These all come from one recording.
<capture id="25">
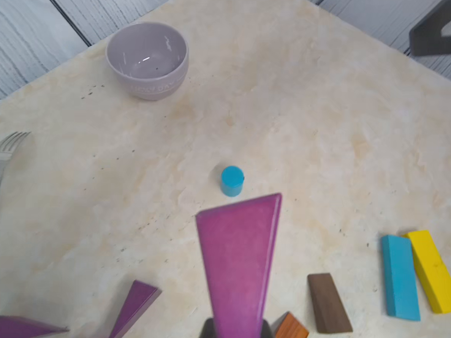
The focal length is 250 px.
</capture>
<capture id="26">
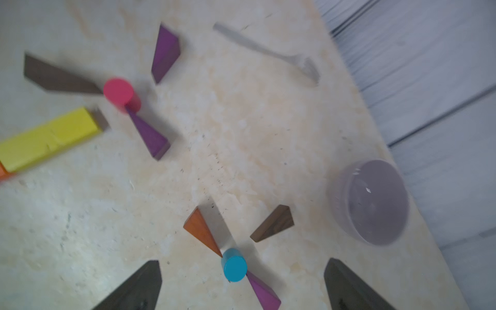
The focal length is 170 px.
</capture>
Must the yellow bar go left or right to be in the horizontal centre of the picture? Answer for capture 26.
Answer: right
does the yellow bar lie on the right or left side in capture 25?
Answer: right
